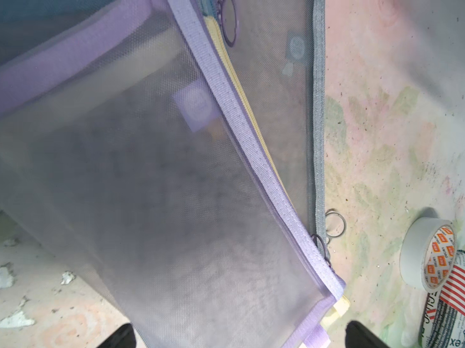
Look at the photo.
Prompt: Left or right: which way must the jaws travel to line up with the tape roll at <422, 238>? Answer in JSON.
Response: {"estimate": "right"}

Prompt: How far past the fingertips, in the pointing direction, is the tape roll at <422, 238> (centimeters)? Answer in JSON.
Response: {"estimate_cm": 16.0}

